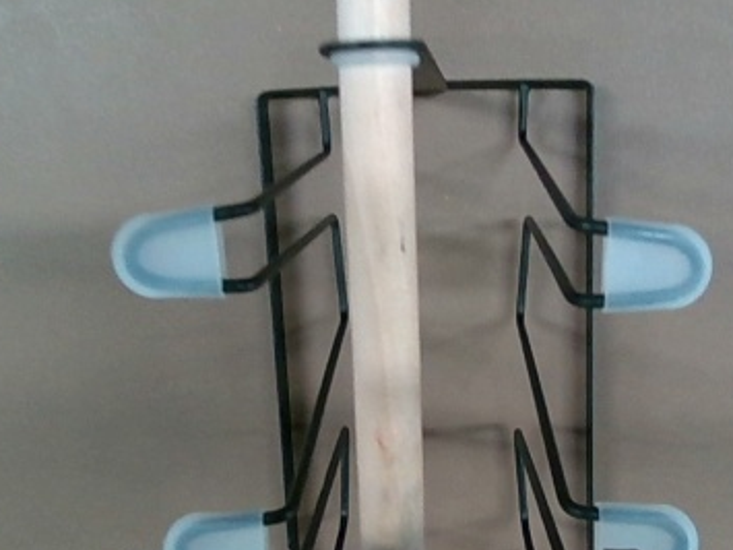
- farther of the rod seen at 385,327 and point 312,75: Point 312,75.
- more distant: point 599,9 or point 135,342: Point 135,342.
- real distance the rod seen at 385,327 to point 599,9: 20.2 cm.
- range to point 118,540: 37.1 cm.
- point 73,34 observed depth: 33.0 cm.
